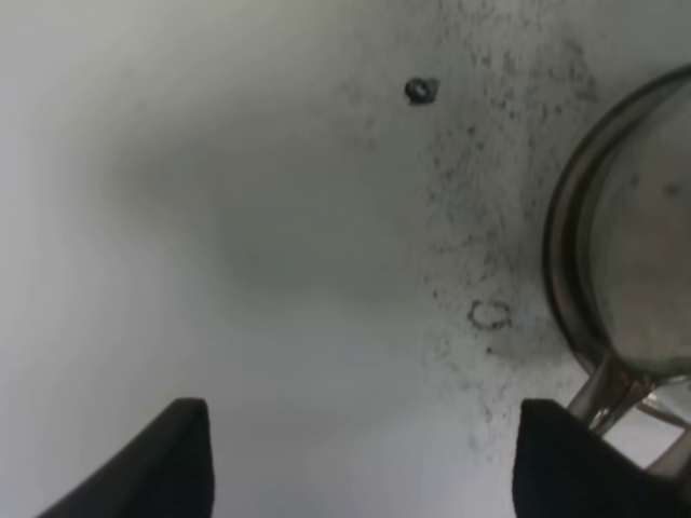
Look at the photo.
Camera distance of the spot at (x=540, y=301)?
About 0.175 meters.
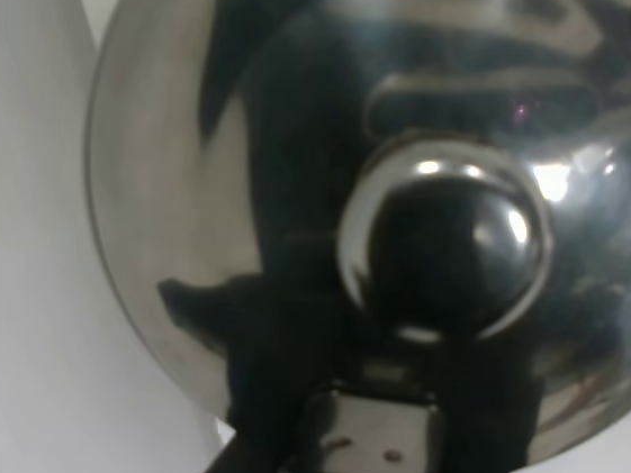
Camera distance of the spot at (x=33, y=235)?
About 0.305 meters.
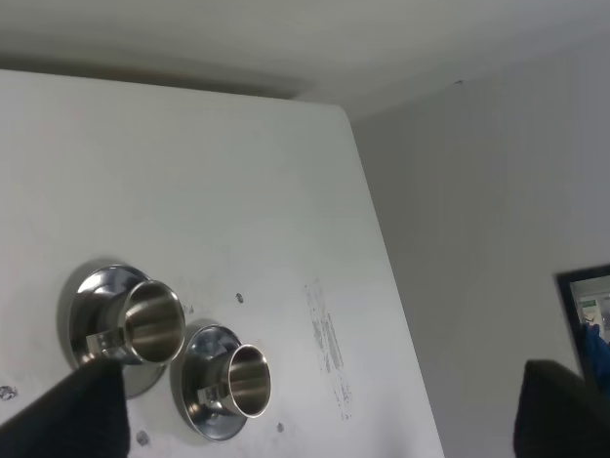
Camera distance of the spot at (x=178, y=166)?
About 0.553 meters.
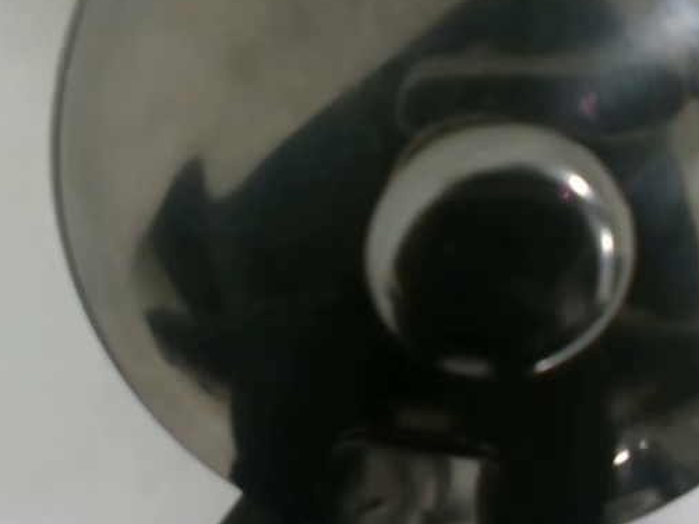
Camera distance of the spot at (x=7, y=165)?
About 0.222 meters.
